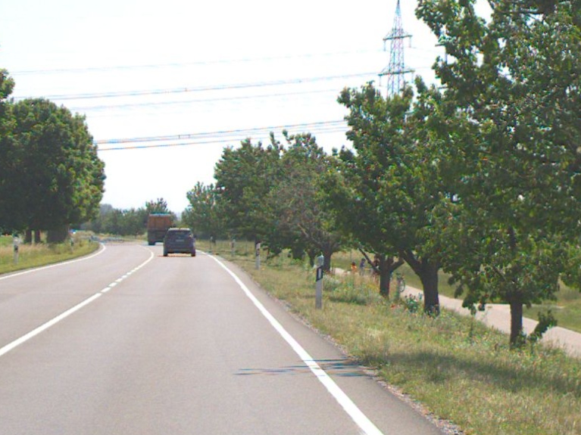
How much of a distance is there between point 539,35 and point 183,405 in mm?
9001

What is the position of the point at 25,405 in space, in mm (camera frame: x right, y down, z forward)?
(-2235, 1582, 21838)

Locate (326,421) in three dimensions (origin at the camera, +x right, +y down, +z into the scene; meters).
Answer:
(0.28, 1.58, 20.18)

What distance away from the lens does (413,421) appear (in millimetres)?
20257

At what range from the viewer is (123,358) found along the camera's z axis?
29.8 meters

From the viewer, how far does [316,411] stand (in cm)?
2168

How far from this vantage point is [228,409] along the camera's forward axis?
21.6m

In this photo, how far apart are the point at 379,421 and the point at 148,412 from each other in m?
2.03

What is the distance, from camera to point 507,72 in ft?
104

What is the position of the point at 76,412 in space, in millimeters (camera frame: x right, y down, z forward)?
(-1724, 1571, 20943)

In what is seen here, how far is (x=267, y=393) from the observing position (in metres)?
23.8

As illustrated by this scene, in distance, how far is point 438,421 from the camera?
2052cm

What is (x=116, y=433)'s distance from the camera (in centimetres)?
1919

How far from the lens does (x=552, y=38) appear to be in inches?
1206
